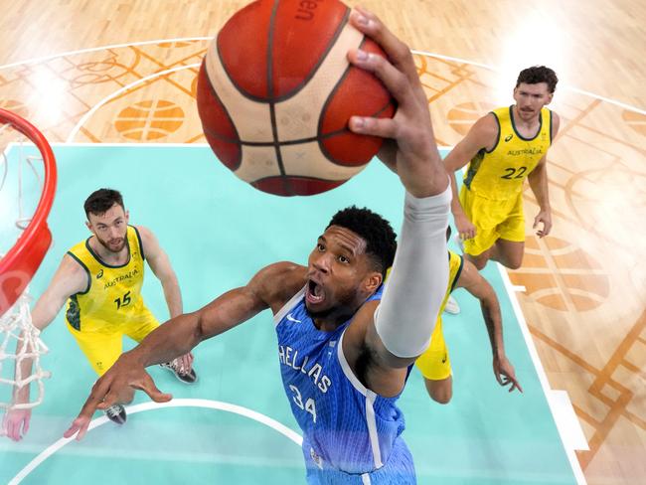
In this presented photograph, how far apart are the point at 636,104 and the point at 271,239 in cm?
506

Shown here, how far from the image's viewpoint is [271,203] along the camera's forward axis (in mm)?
4605

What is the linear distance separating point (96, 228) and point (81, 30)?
652 cm

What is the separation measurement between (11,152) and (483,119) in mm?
4234

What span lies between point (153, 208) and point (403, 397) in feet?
8.81

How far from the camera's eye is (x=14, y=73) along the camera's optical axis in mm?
6547

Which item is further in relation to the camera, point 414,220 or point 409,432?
point 409,432

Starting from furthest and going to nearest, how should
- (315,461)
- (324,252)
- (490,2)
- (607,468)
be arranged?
(490,2) > (607,468) > (315,461) > (324,252)

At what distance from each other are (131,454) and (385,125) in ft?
8.71

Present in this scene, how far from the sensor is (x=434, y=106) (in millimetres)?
6027

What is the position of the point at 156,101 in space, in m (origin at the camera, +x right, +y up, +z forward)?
(-1.94, 1.64, 5.96)

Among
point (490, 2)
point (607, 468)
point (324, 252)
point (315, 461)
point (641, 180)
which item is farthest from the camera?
point (490, 2)

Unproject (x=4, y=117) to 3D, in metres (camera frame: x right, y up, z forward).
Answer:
(-1.47, 0.58, 2.37)

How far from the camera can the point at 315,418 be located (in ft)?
6.73

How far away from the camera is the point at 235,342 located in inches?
137

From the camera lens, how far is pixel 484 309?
2.73 meters

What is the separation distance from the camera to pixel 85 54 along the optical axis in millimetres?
7035

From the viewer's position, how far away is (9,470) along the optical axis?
9.24 ft

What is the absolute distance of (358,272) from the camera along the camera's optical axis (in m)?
1.88

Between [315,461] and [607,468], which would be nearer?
[315,461]

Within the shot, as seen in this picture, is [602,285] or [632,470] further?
[602,285]

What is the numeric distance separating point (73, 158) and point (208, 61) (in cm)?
436

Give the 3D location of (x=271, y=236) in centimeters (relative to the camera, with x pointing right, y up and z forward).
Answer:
(-43, 5, 427)
